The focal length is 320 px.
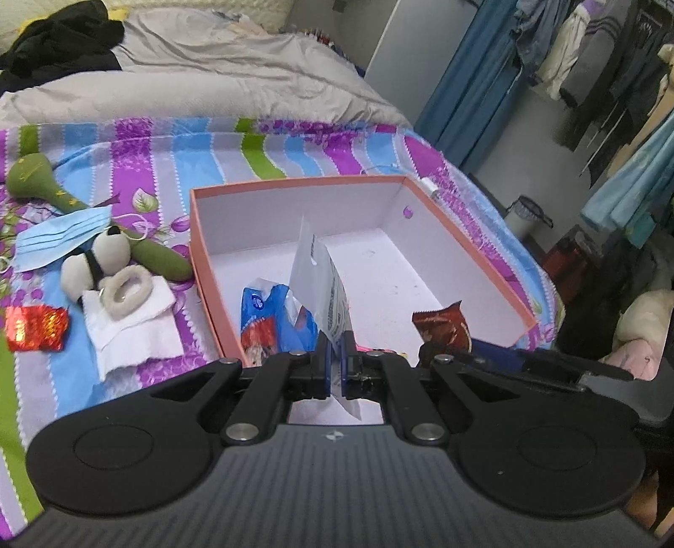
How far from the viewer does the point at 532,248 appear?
6.399 feet

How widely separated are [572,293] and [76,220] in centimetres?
193.7

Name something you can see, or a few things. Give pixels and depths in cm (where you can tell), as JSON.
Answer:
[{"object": "small panda toy", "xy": [94, 256], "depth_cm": 29.3}, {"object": "green soft toy", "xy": [33, 181]}, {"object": "red foil packet", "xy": [36, 329]}, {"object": "open orange box", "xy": [202, 253], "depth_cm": 28.2}, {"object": "thin white printed sachet", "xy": [321, 279]}, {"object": "blue face mask", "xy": [59, 237]}]

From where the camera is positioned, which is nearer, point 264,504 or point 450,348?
point 264,504

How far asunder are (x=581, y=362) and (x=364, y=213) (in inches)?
15.80

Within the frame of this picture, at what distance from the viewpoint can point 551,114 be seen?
1.62 meters

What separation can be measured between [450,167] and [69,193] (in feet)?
2.73

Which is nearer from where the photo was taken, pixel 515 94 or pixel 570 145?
pixel 570 145

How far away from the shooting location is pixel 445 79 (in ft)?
6.58

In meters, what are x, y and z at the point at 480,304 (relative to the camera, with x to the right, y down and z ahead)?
(0.209, 0.056, 0.424)

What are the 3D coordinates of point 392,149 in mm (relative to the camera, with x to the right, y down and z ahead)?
(143, -297, 765)

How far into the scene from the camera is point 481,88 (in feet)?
6.00

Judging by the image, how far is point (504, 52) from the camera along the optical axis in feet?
5.15

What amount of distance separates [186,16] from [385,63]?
1.36 m

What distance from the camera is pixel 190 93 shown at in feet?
1.76

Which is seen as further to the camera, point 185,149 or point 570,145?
point 570,145

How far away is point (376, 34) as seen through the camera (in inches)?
60.75

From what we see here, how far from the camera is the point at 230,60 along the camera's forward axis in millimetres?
753
